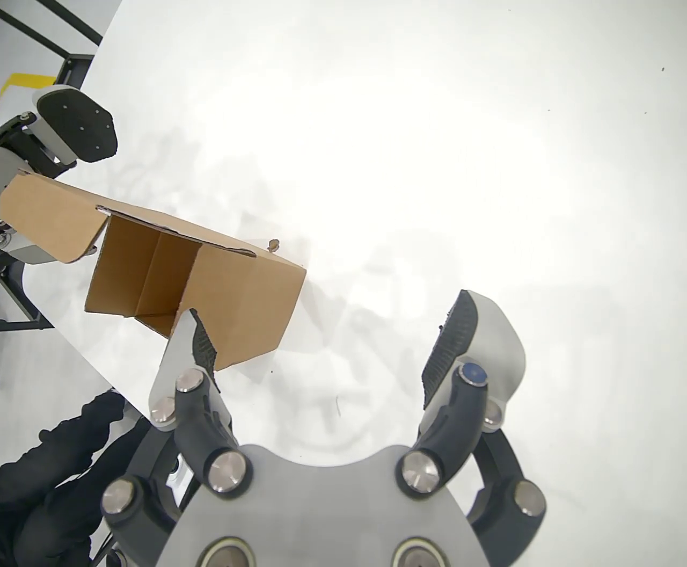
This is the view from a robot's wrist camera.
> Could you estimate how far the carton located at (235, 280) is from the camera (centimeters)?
Approx. 15.5 centimeters.
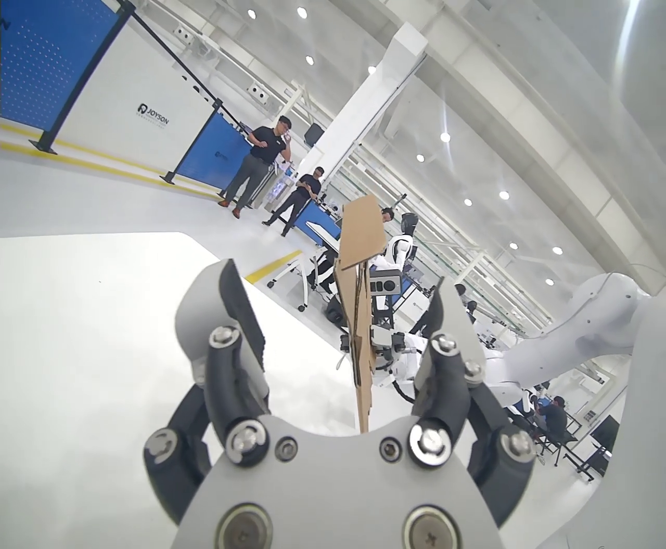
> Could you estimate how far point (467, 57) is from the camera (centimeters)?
Approx. 276.3 centimeters.
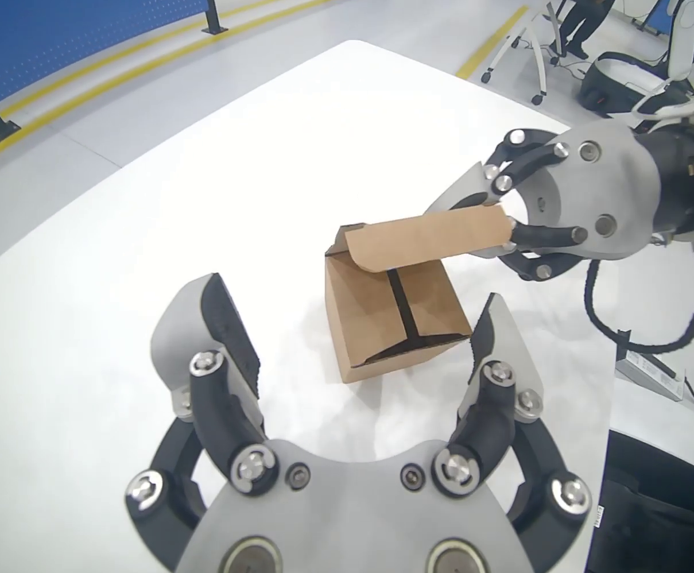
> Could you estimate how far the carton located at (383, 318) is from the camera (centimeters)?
Approx. 16.6 centimeters.
